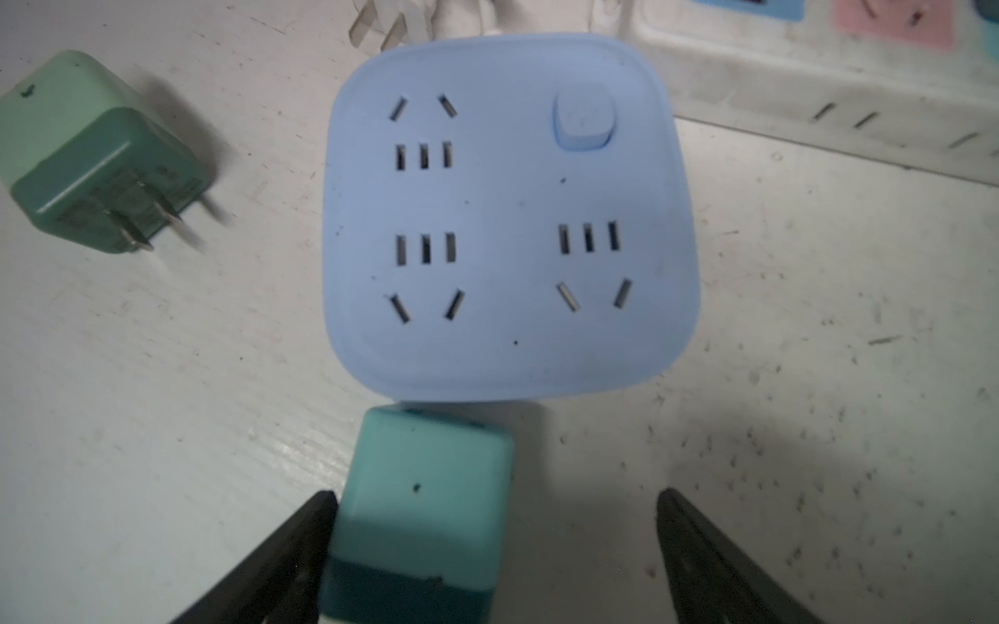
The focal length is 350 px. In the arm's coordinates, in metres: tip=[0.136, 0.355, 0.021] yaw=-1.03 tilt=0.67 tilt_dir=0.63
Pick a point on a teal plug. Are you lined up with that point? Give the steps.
Teal plug: at (427, 485)
Going straight down, the gripper lands at: (494, 506)
Gap right in the image ≈ -0.014 m
Gap up in the image ≈ 0.010 m
Image right, in the arm's axes = (cos(yaw), sin(yaw)) = (cos(-1.03), sin(-1.03)) = (0.515, -0.857)
Image up, in the arm's axes = (-sin(yaw), cos(yaw)) = (0.857, 0.515)
Move = gap right × image right + gap up × image up = -0.014 × (0.515, -0.857) + 0.010 × (0.857, 0.515) = (0.001, 0.017) m
Target = tip + move = (0.136, 0.355) + (0.001, 0.017) = (0.137, 0.372) m
Length of the move = √(0.001² + 0.017²) = 0.017 m
Lined up (within 0.02 m)? 0.017 < 0.02, so yes
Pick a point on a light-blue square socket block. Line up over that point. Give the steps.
Light-blue square socket block: at (502, 215)
Going straight down, the gripper lands at: (494, 506)
Gap right in the image ≈ 0.003 m
Gap up in the image ≈ 0.072 m
Image right, in the arm's axes = (cos(yaw), sin(yaw)) = (cos(-1.03), sin(-1.03)) = (0.515, -0.857)
Image up, in the arm's axes = (-sin(yaw), cos(yaw)) = (0.857, 0.515)
Move = gap right × image right + gap up × image up = 0.003 × (0.515, -0.857) + 0.072 × (0.857, 0.515) = (0.063, 0.035) m
Target = tip + move = (0.136, 0.355) + (0.063, 0.035) = (0.199, 0.390) m
Length of the move = √(0.063² + 0.035²) = 0.072 m
Lined up before moving (within 0.02 m)? 0.072 ≥ 0.02, so no
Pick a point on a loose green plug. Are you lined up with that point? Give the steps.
Loose green plug: at (97, 157)
Going straight down, the gripper lands at: (494, 506)
Gap right in the image ≈ -0.113 m
Gap up in the image ≈ 0.091 m
Image right, in the arm's axes = (cos(yaw), sin(yaw)) = (cos(-1.03), sin(-1.03)) = (0.515, -0.857)
Image up, in the arm's axes = (-sin(yaw), cos(yaw)) = (0.857, 0.515)
Move = gap right × image right + gap up × image up = -0.113 × (0.515, -0.857) + 0.091 × (0.857, 0.515) = (0.020, 0.144) m
Target = tip + move = (0.136, 0.355) + (0.020, 0.144) = (0.156, 0.499) m
Length of the move = √(0.020² + 0.144²) = 0.145 m
Lined up (within 0.02 m)? 0.145 ≥ 0.02, so no
